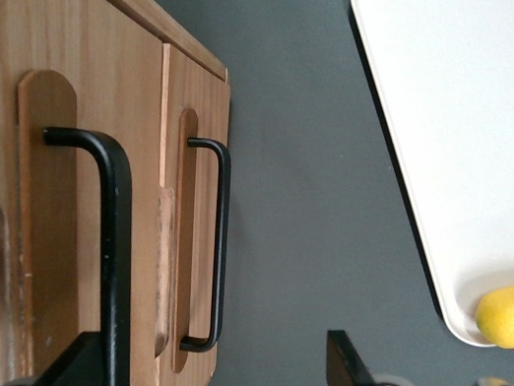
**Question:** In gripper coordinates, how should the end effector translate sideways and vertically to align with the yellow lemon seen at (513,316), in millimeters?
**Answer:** right by 249 mm / down by 62 mm

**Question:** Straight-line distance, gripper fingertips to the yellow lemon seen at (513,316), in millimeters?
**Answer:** 304 mm

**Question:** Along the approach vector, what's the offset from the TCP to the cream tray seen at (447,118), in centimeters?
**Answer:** 21.5 cm

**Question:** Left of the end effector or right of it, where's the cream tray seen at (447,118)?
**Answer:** right

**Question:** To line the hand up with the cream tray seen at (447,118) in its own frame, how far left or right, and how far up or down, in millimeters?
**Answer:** right by 208 mm / up by 110 mm

